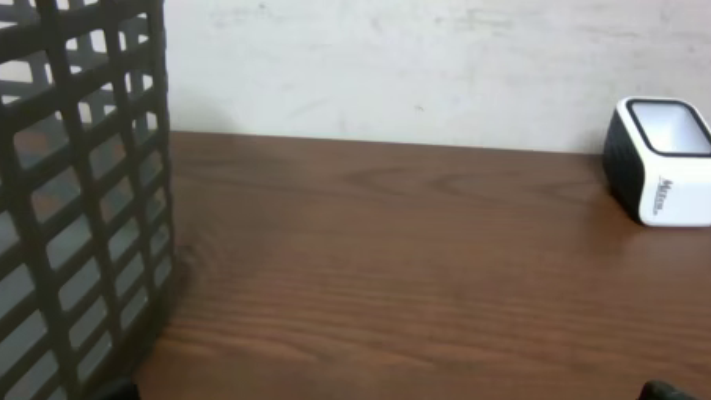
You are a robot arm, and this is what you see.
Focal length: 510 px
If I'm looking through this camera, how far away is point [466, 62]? 53.6 cm
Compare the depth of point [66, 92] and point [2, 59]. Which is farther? point [66, 92]
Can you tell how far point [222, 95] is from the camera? 56.8 cm
